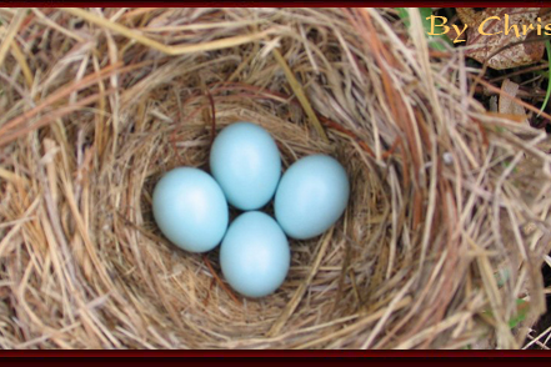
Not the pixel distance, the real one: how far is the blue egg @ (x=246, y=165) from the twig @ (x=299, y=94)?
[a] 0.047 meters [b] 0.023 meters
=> [b]
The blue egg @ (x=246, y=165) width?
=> 0.018 meters.
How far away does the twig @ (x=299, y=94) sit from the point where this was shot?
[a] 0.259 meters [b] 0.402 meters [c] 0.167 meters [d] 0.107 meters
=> [a]
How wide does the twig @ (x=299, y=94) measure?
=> 0.002 meters.
